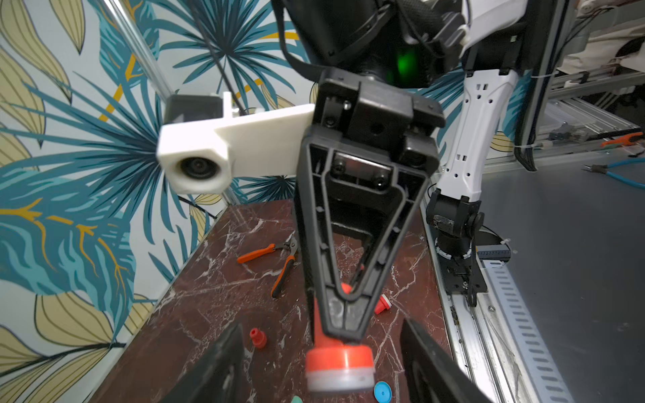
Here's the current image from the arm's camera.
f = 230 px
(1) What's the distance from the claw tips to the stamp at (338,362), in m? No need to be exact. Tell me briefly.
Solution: It's 0.02 m.
